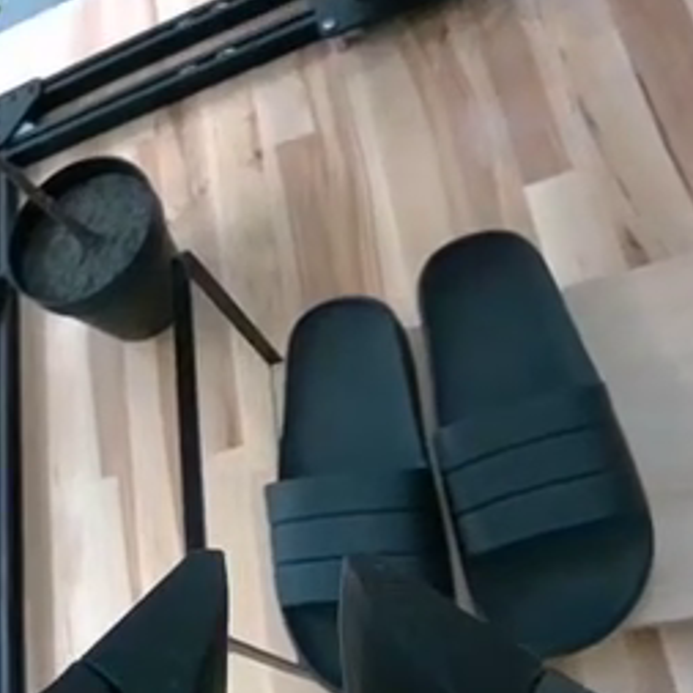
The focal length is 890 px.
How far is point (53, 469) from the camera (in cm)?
69.6
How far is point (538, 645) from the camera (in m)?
0.445
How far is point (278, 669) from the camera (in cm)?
56.5
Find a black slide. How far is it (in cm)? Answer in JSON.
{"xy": [549, 508], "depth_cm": 43.6}
